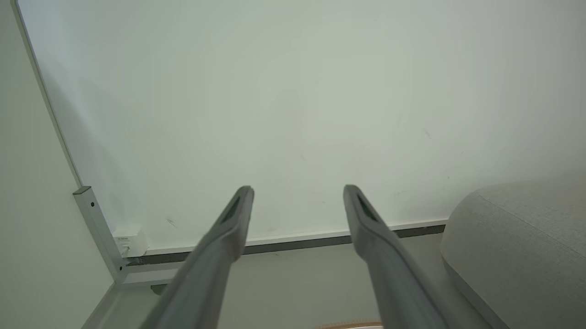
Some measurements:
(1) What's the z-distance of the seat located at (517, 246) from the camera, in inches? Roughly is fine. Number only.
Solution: 17
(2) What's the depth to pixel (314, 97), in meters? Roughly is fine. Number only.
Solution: 0.66
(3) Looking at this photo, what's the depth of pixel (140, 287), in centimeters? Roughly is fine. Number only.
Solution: 71
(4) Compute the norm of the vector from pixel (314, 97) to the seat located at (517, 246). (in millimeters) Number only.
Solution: 599
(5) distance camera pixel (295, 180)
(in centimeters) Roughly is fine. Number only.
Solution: 76
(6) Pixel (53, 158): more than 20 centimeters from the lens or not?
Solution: yep
